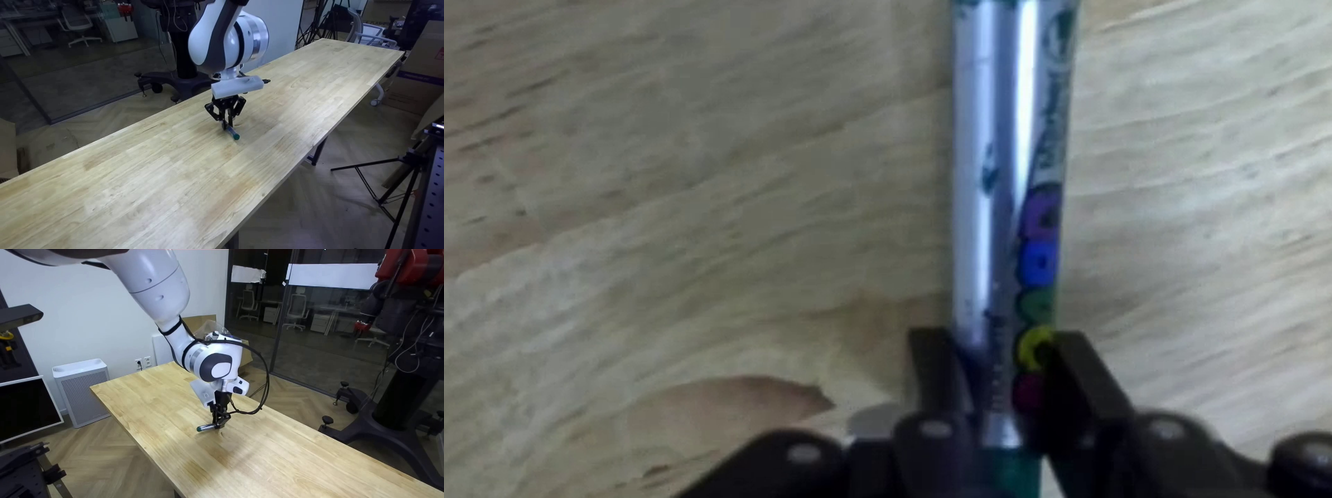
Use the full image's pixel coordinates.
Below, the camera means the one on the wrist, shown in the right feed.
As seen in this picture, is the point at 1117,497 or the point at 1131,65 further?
the point at 1131,65

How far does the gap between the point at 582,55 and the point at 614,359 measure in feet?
0.186

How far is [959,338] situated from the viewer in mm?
164

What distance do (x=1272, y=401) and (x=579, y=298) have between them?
136 mm

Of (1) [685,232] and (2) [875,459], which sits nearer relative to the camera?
(2) [875,459]

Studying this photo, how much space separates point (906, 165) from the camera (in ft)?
0.560

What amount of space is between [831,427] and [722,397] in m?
0.022

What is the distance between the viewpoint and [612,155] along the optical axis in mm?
166

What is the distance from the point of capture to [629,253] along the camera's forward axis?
0.170 metres

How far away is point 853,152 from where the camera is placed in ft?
0.556

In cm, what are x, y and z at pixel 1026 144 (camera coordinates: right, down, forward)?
(2.2, -1.6, 14.8)

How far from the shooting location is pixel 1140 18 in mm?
169

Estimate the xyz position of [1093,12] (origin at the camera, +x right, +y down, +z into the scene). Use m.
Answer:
(0.036, -0.042, 0.168)

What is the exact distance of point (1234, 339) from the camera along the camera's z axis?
183 millimetres

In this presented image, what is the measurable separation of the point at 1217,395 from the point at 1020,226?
6.4 cm

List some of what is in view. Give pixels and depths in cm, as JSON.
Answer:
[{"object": "marker", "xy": [1013, 140], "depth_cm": 14.7}]

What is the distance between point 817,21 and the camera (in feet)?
0.539

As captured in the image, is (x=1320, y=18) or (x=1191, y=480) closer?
(x=1191, y=480)
